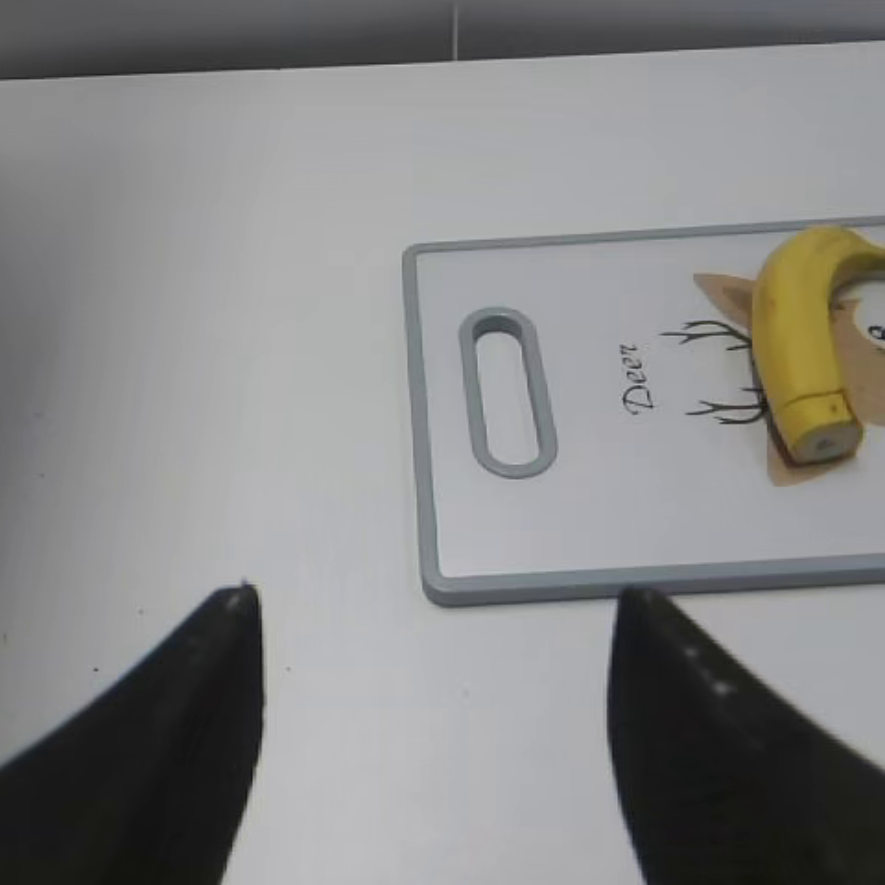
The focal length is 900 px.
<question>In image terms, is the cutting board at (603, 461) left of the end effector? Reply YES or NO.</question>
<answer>NO.</answer>
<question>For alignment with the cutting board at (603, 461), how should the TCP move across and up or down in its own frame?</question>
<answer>Right 83 millimeters and down 98 millimeters.</answer>
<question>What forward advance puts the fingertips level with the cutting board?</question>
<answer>290 millimeters.</answer>
